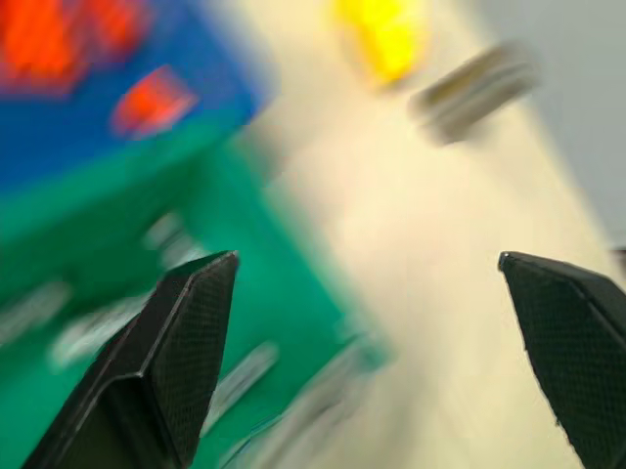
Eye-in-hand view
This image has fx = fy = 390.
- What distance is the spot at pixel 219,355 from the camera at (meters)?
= 0.087
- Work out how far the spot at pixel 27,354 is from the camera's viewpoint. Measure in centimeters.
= 15.4
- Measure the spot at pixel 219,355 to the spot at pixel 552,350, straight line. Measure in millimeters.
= 71
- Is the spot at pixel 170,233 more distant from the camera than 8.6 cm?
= yes
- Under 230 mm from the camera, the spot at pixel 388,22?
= no
